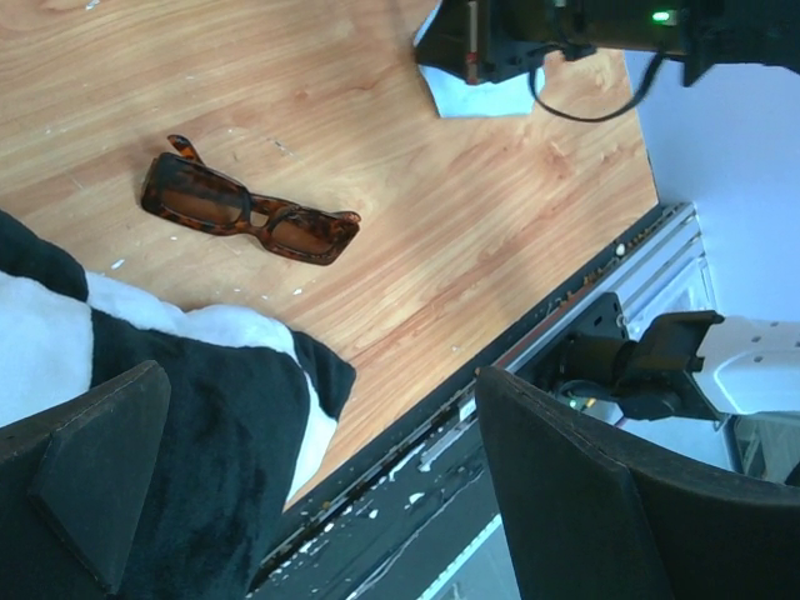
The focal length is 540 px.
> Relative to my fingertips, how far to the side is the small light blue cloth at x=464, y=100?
Roughly 11.6 centimetres to the right.
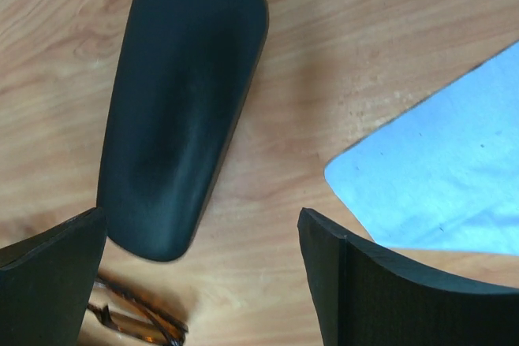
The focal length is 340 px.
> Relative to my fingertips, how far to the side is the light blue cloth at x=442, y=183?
Roughly 12.7 centimetres to the right.
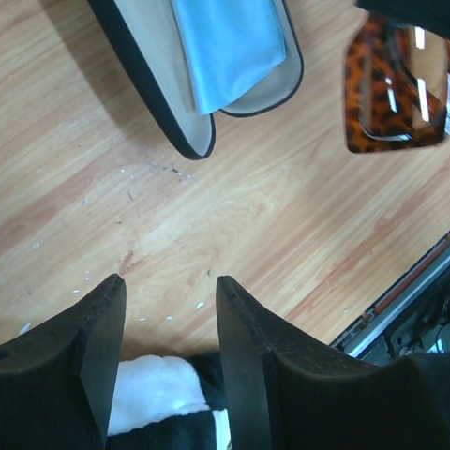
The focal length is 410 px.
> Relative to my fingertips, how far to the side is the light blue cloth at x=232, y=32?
Roughly 3.2 centimetres to the right.
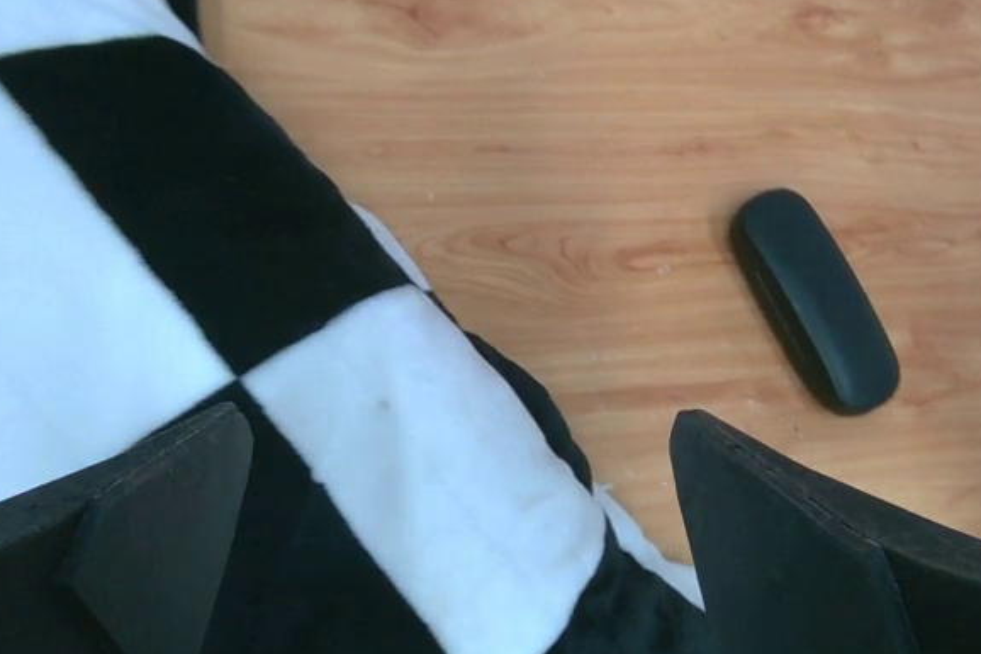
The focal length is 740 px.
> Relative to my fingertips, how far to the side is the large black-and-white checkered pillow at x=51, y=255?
Roughly 13.9 centimetres to the left.
